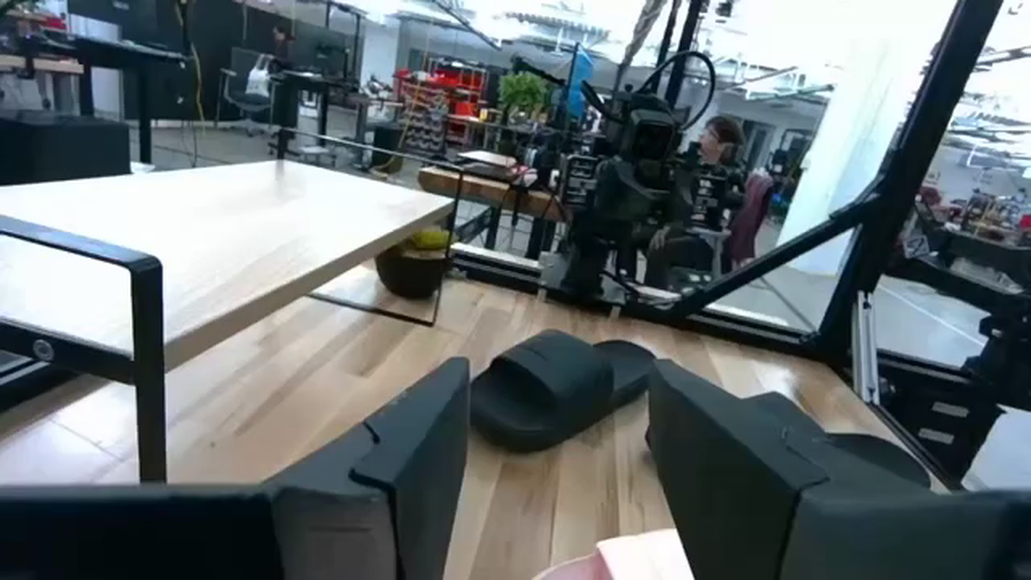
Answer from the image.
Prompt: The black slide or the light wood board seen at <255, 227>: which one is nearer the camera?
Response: The light wood board.

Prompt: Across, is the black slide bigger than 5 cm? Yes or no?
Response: Yes.

